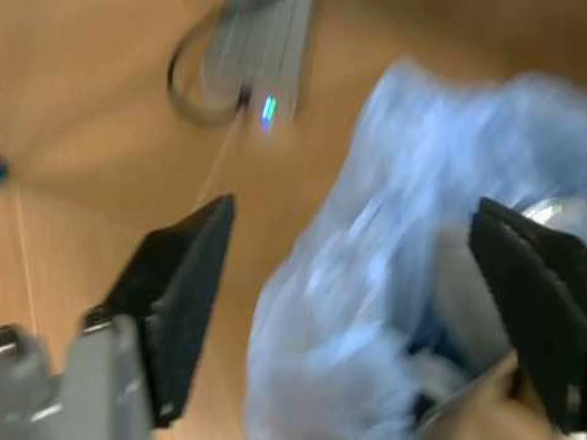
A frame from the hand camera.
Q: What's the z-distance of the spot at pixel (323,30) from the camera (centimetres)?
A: roughly 70.8 centimetres
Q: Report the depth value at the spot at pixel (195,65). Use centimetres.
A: roughly 62.7 centimetres
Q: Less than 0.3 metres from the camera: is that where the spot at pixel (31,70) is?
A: no
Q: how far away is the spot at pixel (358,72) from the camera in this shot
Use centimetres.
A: roughly 65.5 centimetres
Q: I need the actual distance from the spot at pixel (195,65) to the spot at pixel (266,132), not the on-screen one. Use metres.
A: roughly 0.153 metres
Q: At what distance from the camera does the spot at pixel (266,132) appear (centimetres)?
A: roughly 57.0 centimetres
